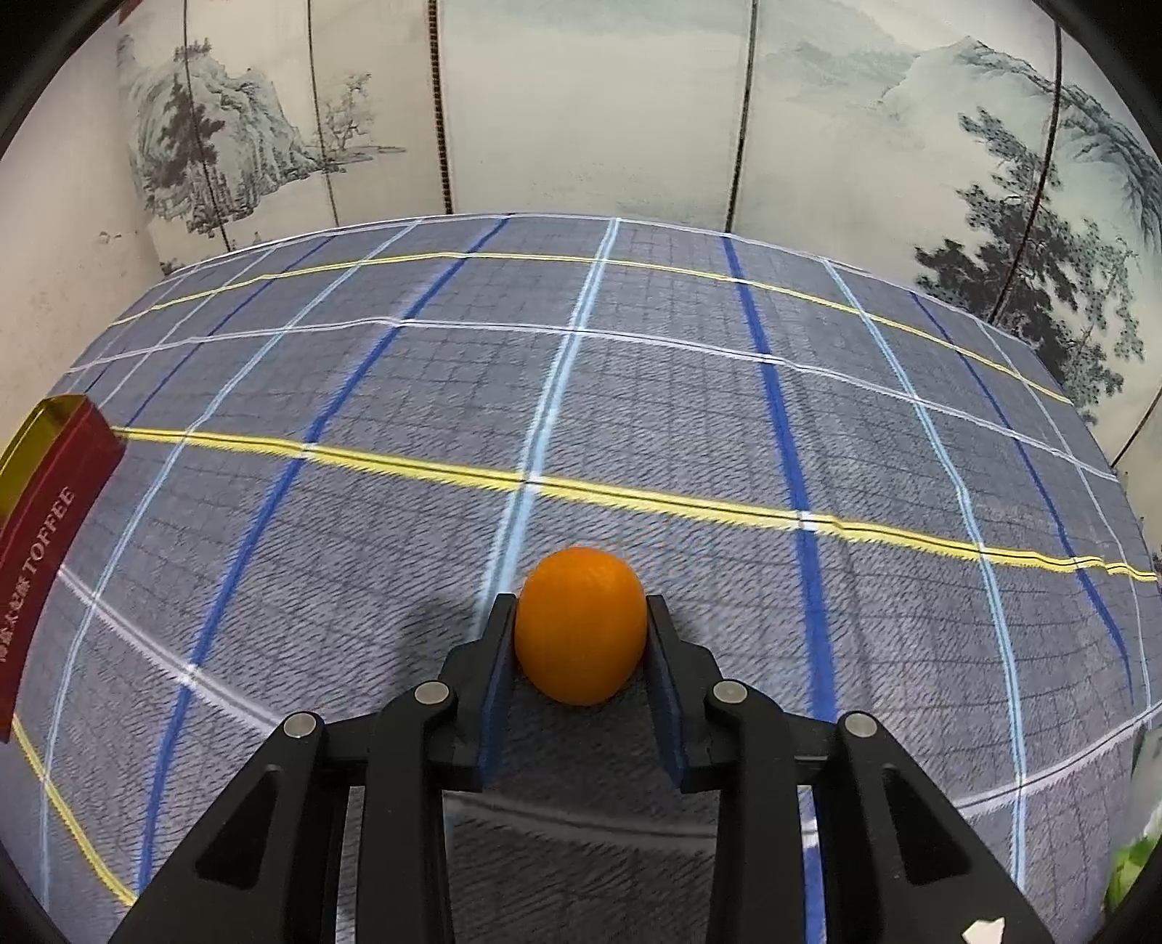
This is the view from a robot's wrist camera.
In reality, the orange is 3 centimeters wide.
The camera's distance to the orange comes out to 10 centimeters.
